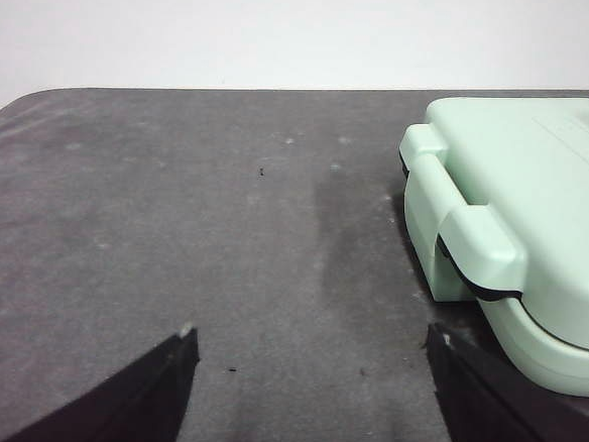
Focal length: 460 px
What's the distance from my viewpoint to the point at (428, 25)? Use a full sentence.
The point at (428, 25) lies at roughly 65.2 centimetres from the camera.
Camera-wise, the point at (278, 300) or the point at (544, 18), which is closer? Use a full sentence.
In the comparison between the point at (278, 300) and the point at (544, 18), the closer to the camera is the point at (278, 300).
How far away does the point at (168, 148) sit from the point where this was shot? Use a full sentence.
Along the camera's viewing axis, the point at (168, 148) is 50.5 centimetres out.
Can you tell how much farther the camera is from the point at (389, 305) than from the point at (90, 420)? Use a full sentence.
The front-to-back separation from the point at (90, 420) back to the point at (389, 305) is 21.7 centimetres.
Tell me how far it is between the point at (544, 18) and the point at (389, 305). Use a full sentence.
distance from the point at (544, 18) to the point at (389, 305) is roughly 57.4 centimetres
